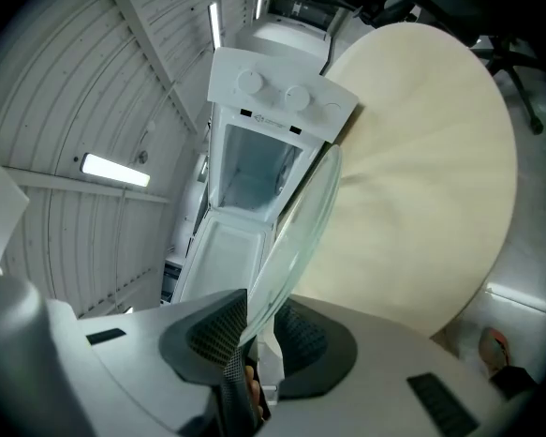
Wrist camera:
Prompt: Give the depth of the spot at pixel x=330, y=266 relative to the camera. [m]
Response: 0.199

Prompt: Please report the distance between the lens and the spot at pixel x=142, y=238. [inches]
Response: 92.2

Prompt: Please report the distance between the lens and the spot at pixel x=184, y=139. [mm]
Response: 2919

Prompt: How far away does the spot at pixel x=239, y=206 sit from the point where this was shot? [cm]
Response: 50.1

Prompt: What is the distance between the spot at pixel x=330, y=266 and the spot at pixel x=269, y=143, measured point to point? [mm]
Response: 502

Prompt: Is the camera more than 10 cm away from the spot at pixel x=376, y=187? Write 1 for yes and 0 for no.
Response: 1

